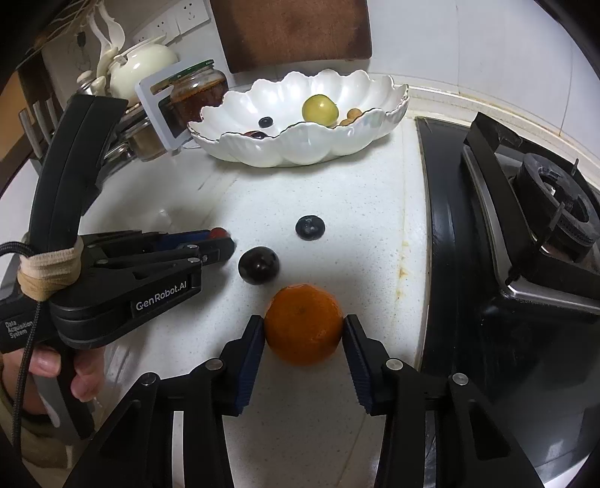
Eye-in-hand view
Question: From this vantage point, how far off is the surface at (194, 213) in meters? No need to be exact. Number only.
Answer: 0.23

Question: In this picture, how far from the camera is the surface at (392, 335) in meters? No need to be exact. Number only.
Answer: 0.13

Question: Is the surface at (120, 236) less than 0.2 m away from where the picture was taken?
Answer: Yes.

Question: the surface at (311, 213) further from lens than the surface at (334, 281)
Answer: Yes.

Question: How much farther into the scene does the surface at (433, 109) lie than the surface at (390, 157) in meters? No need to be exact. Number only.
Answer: 0.06

